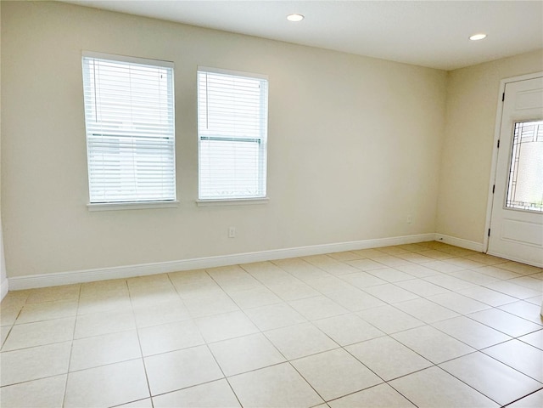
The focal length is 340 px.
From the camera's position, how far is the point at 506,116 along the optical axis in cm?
445

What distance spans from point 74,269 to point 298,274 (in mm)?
2285

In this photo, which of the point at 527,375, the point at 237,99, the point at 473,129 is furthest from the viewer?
the point at 473,129

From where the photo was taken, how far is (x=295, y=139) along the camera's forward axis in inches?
165

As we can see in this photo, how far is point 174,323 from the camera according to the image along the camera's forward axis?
2.58 m

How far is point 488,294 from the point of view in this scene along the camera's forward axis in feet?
10.7

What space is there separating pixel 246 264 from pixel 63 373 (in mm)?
2294

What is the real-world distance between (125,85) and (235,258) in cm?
220

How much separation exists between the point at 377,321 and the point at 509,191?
313cm

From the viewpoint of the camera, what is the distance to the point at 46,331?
2426mm

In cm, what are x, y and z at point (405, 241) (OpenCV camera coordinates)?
(209, 59, 525)

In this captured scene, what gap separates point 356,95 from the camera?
454 cm

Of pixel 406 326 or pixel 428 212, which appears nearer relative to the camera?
pixel 406 326

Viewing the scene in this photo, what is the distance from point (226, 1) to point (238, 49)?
82 cm

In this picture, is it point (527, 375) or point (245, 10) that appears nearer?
point (527, 375)

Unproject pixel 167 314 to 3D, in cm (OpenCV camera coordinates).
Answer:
(-84, 89, 273)

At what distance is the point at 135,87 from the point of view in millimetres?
3373

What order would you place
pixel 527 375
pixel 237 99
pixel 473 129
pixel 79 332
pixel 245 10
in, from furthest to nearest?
pixel 473 129 > pixel 237 99 > pixel 245 10 > pixel 79 332 > pixel 527 375

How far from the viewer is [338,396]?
181 centimetres

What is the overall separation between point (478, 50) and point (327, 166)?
231 centimetres

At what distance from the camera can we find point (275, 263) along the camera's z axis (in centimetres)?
414

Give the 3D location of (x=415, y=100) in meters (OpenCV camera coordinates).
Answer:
(2.13, -1.53, 5.00)

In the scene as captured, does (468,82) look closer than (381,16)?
No
